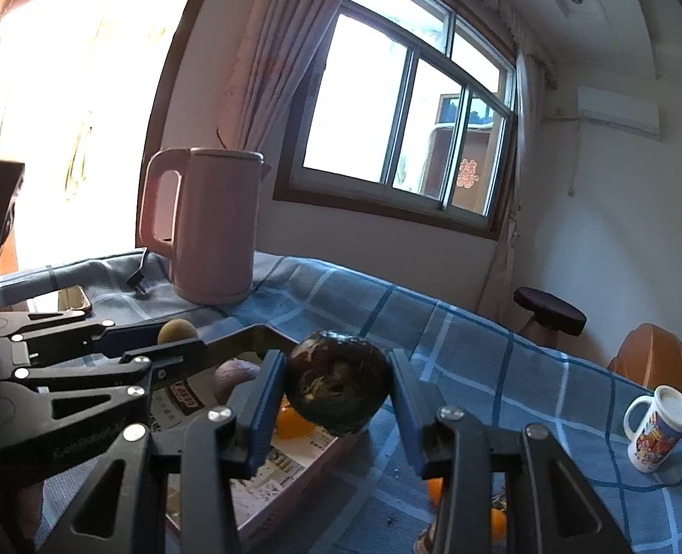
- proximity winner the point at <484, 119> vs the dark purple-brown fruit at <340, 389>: The dark purple-brown fruit at <340, 389>.
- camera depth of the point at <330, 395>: 3.9 in.
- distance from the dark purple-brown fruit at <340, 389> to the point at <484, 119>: 94.2 in.
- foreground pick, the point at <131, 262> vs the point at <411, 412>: The point at <411, 412>.
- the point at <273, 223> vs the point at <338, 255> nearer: The point at <273, 223>.
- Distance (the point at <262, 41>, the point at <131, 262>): 35.3 in.
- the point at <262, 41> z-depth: 30.5 in.
